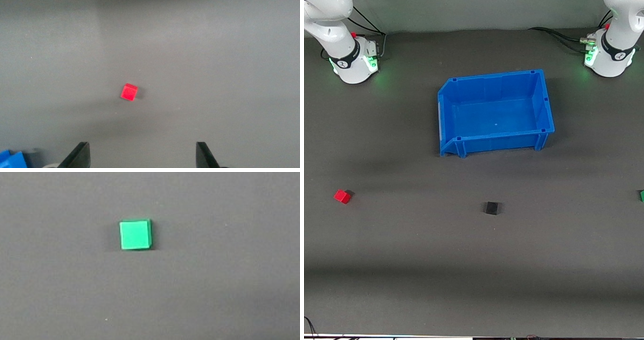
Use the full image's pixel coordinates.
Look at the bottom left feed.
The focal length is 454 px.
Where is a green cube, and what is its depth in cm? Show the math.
Pixel: (134, 236)
Endpoints: (119, 235), (152, 235)
Span in pixels = 152 - 119 = 33 px
Real span ~ 4.2 cm
Distance = focal length * real span / span in pixels = 454 * 4.2 / 33 = 57.8 cm
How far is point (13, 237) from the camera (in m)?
0.621
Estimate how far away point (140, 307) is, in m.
0.630
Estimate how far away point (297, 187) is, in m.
0.595
